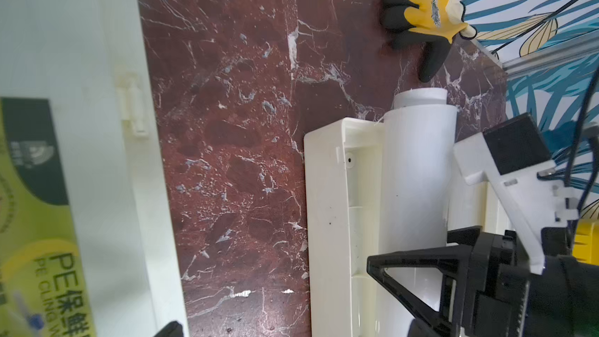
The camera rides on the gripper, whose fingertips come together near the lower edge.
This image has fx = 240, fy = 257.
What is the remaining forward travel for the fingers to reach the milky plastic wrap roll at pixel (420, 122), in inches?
4.9 in
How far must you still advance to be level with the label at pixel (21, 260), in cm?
0.6 cm
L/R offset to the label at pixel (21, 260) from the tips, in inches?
Left: 4.0 in
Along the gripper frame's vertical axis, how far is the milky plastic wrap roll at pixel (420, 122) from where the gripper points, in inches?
Up: 2.1 in
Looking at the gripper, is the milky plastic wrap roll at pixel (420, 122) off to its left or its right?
Right
